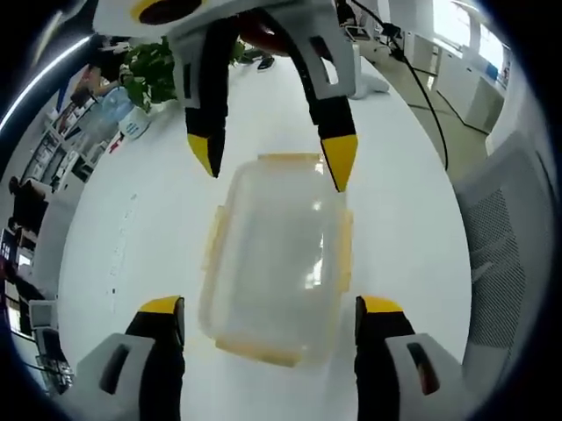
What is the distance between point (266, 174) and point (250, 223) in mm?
75

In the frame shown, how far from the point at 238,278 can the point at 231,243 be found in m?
0.045

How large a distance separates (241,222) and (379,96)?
0.393 metres

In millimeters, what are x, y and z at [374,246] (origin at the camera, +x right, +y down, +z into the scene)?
(110, 38, 187)

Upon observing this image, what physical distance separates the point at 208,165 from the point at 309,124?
0.217 meters

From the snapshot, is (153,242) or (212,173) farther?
(153,242)

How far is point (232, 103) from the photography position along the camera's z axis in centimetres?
38.7

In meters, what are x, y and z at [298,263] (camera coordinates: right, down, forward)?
(0.023, 0.056, 0.198)

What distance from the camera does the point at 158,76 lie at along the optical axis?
30.9 centimetres

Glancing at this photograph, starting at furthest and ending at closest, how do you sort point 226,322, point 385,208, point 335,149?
point 385,208 > point 226,322 > point 335,149

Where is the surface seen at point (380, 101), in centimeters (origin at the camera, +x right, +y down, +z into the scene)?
(21.9, -23.6, 29.7)

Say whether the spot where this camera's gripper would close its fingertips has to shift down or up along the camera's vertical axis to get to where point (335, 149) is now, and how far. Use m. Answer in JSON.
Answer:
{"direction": "up", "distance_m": 0.087}

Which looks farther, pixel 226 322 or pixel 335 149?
pixel 226 322

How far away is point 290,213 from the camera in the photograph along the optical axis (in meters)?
0.227

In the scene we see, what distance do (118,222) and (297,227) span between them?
38.5 cm

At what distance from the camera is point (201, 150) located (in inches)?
5.36

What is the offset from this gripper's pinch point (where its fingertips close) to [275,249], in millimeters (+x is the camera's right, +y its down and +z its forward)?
(0, -8, 86)

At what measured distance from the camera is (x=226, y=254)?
21.9cm

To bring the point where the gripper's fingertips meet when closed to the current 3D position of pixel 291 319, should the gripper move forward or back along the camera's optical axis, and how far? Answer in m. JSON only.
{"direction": "forward", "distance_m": 0.048}

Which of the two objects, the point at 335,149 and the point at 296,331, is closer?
the point at 335,149

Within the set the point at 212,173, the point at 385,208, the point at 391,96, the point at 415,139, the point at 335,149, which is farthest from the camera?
the point at 391,96

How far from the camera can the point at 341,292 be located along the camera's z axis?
0.173m

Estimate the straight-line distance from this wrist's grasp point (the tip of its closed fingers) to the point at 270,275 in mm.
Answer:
76

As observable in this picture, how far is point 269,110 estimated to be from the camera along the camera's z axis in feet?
1.106

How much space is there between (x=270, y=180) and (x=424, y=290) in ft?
0.811

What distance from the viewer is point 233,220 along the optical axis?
9.42 inches

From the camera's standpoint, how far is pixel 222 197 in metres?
0.259
